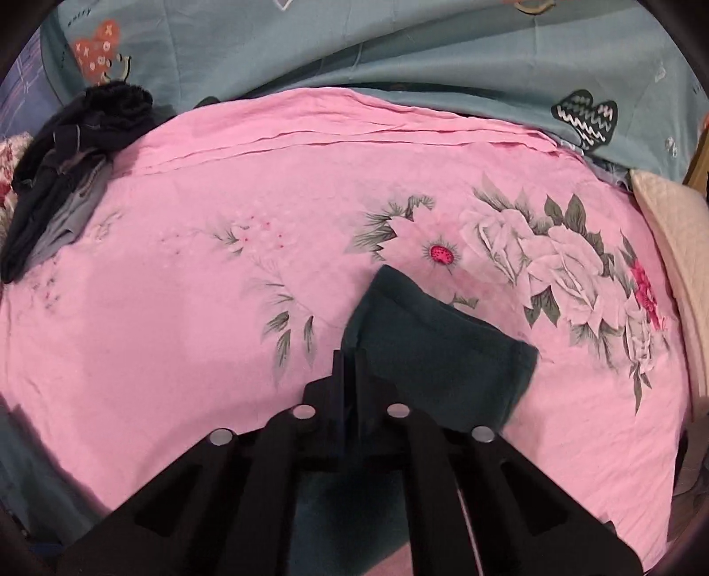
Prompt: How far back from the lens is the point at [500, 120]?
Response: 23 cm.

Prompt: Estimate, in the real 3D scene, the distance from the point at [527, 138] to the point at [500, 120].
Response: 4 cm.

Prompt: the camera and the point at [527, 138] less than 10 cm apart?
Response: No.

